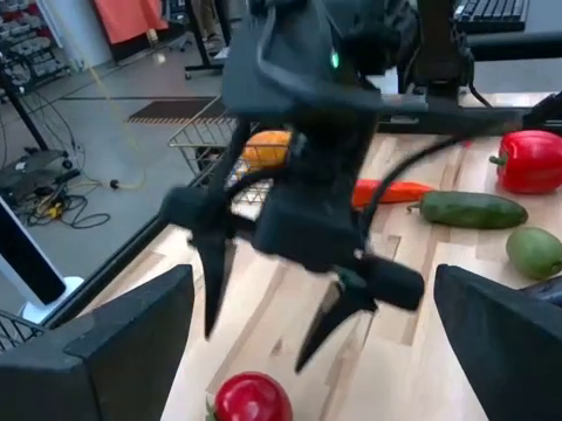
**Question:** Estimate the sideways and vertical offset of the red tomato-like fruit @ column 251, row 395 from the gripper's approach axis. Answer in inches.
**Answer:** Aligning the claw with the red tomato-like fruit @ column 251, row 395 in gripper coordinates takes 1.4 inches to the left and 6.9 inches down.

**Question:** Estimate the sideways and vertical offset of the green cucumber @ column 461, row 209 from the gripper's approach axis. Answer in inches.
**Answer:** In the gripper frame, pointing the fingers straight at the green cucumber @ column 461, row 209 calls for a shift of 8.4 inches to the right and 3.9 inches down.

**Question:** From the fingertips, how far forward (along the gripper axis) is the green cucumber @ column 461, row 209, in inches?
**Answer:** The green cucumber @ column 461, row 209 is 13.7 inches ahead.

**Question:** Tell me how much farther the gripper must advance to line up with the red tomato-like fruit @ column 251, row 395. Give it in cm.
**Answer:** The red tomato-like fruit @ column 251, row 395: 12.9 centimetres.

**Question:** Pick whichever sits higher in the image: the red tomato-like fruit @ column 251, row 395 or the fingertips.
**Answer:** In the image, the fingertips appear higher than the red tomato-like fruit @ column 251, row 395.

